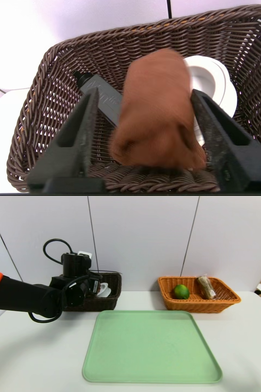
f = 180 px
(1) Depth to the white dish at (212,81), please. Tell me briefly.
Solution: It's roughly 8.6 in from the lens.
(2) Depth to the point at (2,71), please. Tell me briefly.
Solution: It's roughly 13.4 in from the lens.
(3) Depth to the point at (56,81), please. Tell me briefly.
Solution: It's roughly 9.8 in from the lens.
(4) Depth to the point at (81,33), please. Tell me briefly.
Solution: It's roughly 9.8 in from the lens.
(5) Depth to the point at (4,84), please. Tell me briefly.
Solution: It's roughly 15.1 in from the lens.
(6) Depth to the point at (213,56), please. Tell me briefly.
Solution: It's roughly 9.6 in from the lens.
